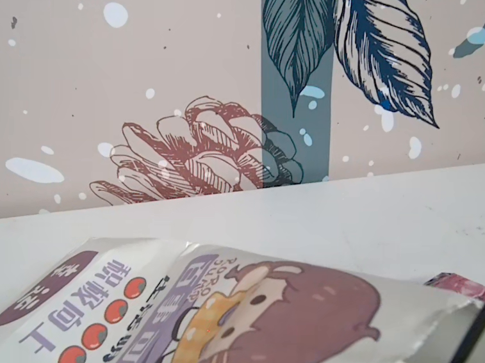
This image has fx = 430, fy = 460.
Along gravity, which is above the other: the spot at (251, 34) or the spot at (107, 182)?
The spot at (251, 34)

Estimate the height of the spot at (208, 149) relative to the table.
~4.9 cm

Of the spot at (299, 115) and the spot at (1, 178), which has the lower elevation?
The spot at (1, 178)

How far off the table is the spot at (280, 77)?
~12.2 cm

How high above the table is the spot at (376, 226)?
~0.0 cm

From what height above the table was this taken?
~30.3 cm

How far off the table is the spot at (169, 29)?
~18.2 cm

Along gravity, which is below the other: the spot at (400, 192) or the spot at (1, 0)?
The spot at (400, 192)

